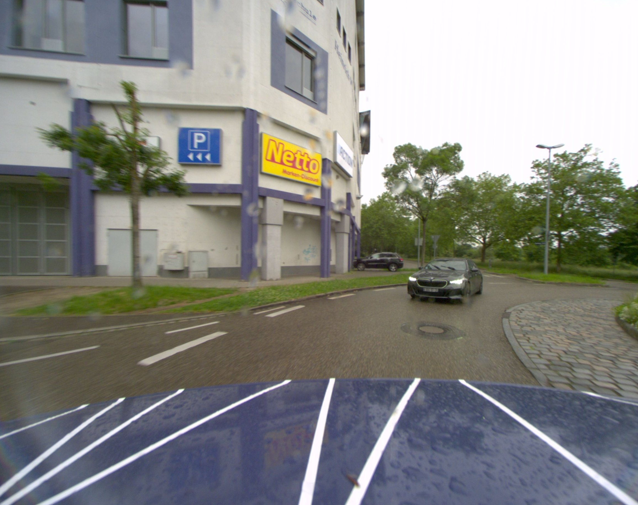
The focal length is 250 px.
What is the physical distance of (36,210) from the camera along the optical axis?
1331cm

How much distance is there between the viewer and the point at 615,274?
2696 centimetres

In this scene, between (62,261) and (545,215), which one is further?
(545,215)

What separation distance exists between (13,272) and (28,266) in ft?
2.30

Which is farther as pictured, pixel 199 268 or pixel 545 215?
pixel 545 215

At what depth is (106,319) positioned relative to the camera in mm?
6443

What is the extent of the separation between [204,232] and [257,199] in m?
3.19

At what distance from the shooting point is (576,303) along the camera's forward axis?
8.49 metres

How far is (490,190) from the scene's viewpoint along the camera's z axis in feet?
112

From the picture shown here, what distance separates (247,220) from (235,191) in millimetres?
1339

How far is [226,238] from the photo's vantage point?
13110 millimetres

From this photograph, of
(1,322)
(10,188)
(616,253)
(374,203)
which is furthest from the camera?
(374,203)

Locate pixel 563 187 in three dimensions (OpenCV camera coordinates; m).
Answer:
(23.41, -6.24, 22.88)

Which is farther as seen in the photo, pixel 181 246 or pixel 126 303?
pixel 181 246

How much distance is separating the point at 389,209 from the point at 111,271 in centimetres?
4435

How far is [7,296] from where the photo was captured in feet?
26.4

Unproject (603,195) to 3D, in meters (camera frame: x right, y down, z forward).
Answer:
(25.44, -5.08, 21.17)

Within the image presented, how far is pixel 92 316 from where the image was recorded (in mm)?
6492

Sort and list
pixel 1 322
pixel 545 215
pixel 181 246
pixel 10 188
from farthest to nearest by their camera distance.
1. pixel 545 215
2. pixel 10 188
3. pixel 181 246
4. pixel 1 322

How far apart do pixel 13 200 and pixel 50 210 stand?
1559 millimetres

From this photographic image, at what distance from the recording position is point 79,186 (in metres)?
11.4

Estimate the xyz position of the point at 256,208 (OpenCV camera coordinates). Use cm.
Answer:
(-284, -199, 1174)

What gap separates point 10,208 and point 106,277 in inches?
259
